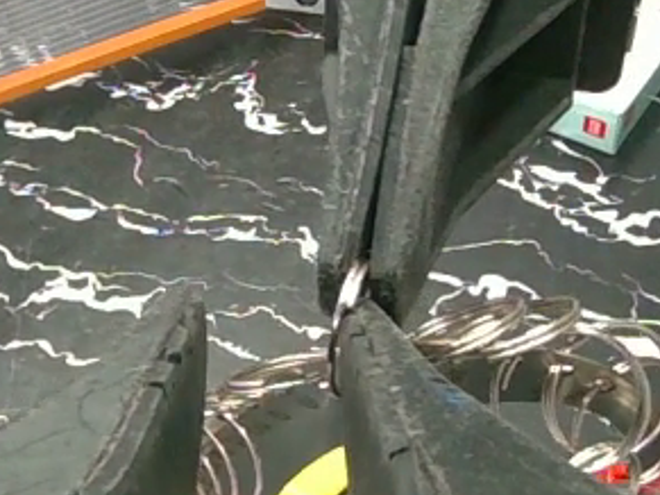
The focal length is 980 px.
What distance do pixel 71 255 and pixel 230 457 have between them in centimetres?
15.9

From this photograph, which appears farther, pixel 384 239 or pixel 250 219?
pixel 250 219

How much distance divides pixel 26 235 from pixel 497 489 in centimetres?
50.5

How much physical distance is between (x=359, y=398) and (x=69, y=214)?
474 mm

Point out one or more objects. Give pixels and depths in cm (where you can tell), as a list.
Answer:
- keyring [520, 348]
- brass key [311, 484]: 42.6 cm

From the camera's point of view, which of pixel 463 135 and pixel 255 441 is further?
pixel 255 441

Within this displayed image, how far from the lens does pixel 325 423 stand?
1.475ft

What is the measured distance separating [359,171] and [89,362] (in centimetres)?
36.5

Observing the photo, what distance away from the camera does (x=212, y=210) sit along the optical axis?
21.49 inches

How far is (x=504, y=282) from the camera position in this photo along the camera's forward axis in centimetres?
49.4

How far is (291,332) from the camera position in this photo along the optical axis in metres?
0.483

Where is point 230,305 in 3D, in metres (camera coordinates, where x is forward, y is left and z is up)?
(0.498, 0.051, -0.029)

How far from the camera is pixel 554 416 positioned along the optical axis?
0.445 meters

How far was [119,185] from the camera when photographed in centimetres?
56.6

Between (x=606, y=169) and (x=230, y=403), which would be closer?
(x=230, y=403)

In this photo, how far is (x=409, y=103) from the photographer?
14.4cm

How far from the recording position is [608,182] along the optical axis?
21.09 inches

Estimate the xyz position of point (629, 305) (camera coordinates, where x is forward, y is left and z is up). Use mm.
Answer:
(480, -143, -27)
